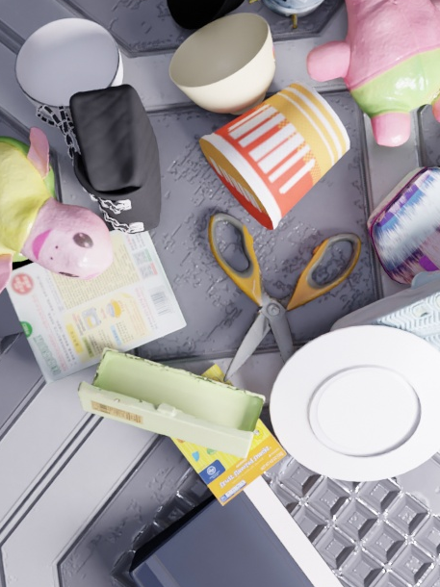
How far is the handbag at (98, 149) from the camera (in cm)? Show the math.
Edge pixels: (76, 93), (158, 225)
True size ≈ 16.2 cm
Size in pixels = sqrt((158 - 76)^2 + (225 - 93)^2) = 155 px
Focal length ≈ 880 px
Distance = focal length * true size / size in pixels = 880 * 16.2 / 155 = 92.0 cm
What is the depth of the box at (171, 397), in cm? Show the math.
Edge pixels: (81, 384), (253, 434)
True size ≈ 19.2 cm
Size in pixels = sqrt((253 - 81)^2 + (434 - 384)^2) = 179 px
Distance = focal length * true size / size in pixels = 880 * 19.2 / 179 = 94.4 cm
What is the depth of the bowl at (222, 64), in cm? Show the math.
Edge pixels: (169, 65), (275, 64)
True size ≈ 11.7 cm
Size in pixels = sqrt((275 - 169)^2 + (65 - 64)^2) = 106 px
Distance = focal length * true size / size in pixels = 880 * 11.7 / 106 = 97.1 cm
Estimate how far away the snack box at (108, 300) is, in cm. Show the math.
Edge pixels: (22, 330), (165, 272)
True size ≈ 17.2 cm
Size in pixels = sqrt((165 - 22)^2 + (330 - 272)^2) = 154 px
Distance = focal length * true size / size in pixels = 880 * 17.2 / 154 = 98.3 cm
